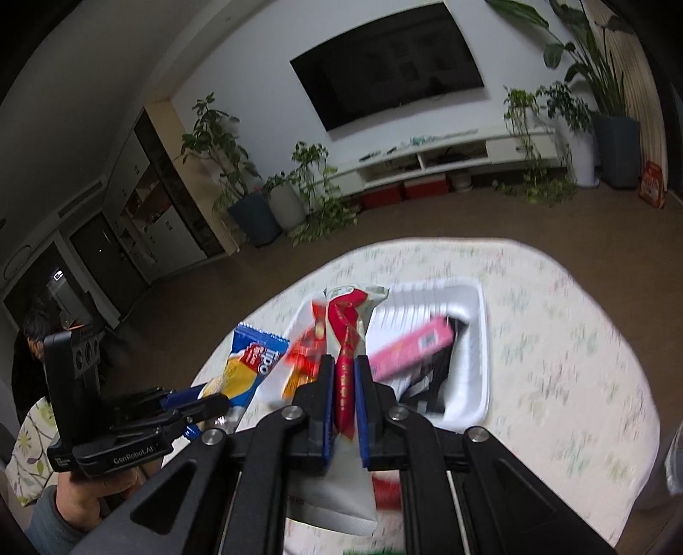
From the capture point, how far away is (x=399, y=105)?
5.109ft

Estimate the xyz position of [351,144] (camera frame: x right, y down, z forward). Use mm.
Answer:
(79, -1276, 1942)

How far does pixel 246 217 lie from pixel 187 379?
1.58m

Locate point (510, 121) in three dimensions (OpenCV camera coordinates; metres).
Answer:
(1.091, -1.137, 1.155)

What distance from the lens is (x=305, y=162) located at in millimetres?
1877

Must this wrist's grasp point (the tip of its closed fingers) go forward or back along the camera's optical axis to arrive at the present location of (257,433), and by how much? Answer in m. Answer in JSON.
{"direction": "back", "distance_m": 0.062}

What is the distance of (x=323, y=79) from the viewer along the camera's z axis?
155.0 centimetres

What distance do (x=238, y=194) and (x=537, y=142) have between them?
8.563 ft

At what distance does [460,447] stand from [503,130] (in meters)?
1.96

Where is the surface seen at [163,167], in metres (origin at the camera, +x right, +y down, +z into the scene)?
(-2.146, -1.540, 2.312)

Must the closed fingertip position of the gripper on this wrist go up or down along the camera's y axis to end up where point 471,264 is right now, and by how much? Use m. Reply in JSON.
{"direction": "up", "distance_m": 0.085}

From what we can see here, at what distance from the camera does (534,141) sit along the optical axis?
43.56 inches

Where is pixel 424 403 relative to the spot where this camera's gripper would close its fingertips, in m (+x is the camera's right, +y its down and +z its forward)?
(0.076, 0.063, 0.093)

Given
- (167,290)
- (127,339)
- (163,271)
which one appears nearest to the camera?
(127,339)

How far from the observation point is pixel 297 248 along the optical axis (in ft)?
6.86

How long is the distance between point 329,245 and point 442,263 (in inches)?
60.23

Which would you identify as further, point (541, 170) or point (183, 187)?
point (183, 187)

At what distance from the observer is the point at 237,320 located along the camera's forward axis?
1666 millimetres

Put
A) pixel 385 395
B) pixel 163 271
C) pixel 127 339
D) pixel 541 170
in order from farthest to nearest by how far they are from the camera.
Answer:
pixel 163 271 > pixel 127 339 > pixel 541 170 > pixel 385 395

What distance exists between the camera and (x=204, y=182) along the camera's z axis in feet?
8.31

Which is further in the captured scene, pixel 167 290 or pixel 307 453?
pixel 167 290

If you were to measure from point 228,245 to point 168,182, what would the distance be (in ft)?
3.82

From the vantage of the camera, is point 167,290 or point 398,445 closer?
point 398,445

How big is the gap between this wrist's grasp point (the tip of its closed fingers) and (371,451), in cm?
6.2

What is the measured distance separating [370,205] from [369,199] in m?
0.06

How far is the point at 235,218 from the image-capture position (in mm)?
2374

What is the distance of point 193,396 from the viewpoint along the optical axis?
0.594 feet
